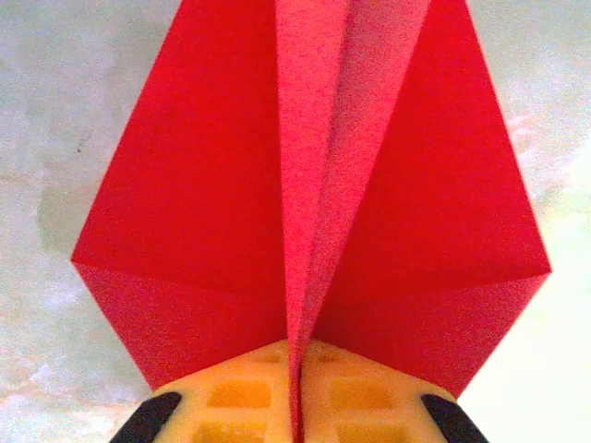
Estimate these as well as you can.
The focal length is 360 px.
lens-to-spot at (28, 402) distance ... 95 mm
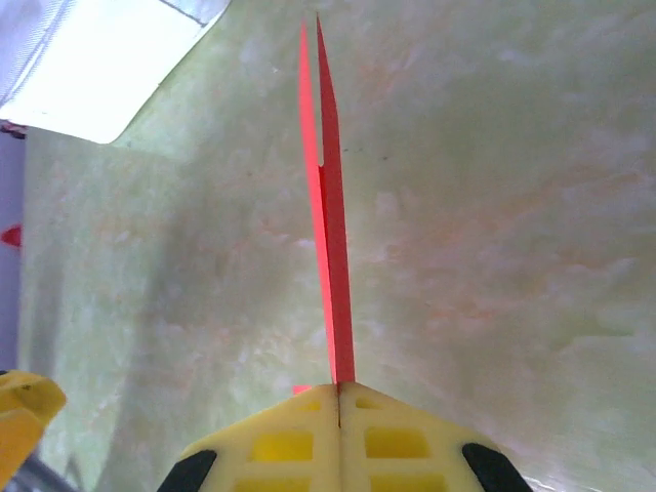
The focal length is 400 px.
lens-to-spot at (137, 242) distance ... 369 mm
